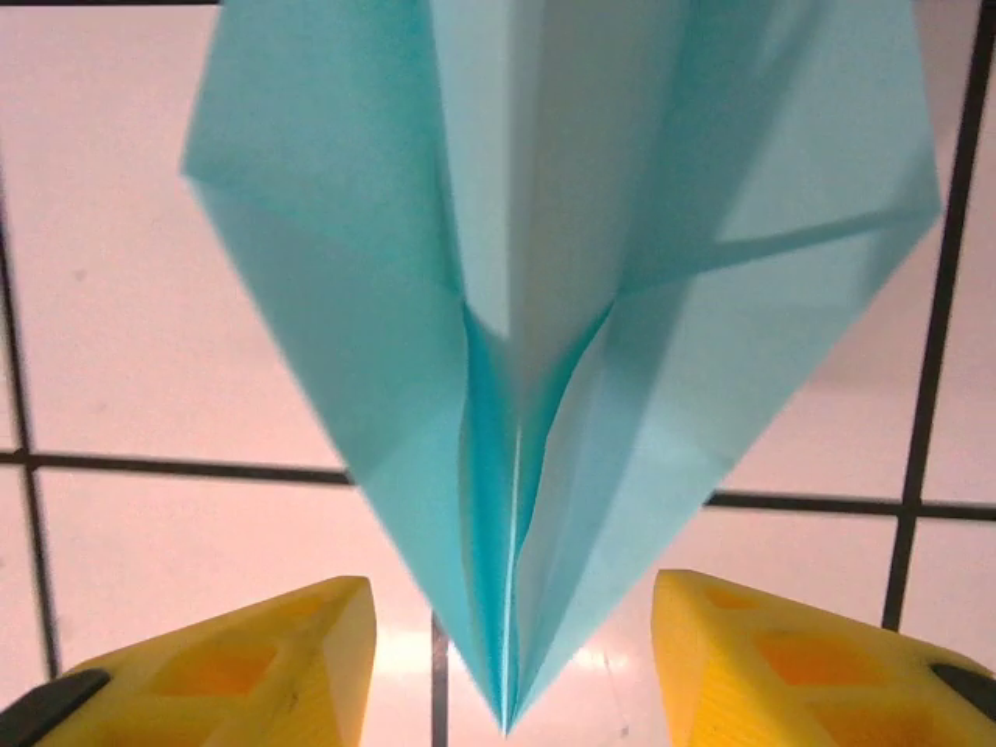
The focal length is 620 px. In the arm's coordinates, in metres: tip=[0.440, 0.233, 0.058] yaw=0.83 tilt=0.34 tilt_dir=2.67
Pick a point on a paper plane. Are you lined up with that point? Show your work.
Paper plane: at (543, 234)
Spot straight below the gripper: (522, 537)
Error right in the picture: about 0.005 m
Error up in the picture: about 0.058 m
Picture right, in the arm's axes = (cos(yaw), sin(yaw)) = (cos(0.83), sin(0.83)) = (0.675, 0.738)
Picture up, in the arm's axes = (-sin(yaw), cos(yaw)) = (-0.738, 0.675)
Move = error right * picture right + error up * picture up = 0.005 * (0.675, 0.738) + 0.058 * (-0.738, 0.675) = (-0.039, 0.043) m
Target = tip + move = (0.440, 0.233) + (-0.039, 0.043) = (0.401, 0.276) m
Distance to move = sqrt((-0.039)^2 + 0.043^2) = 0.058 m
Lined up (within 0.02 m)? 0.058 >= 0.02, so no
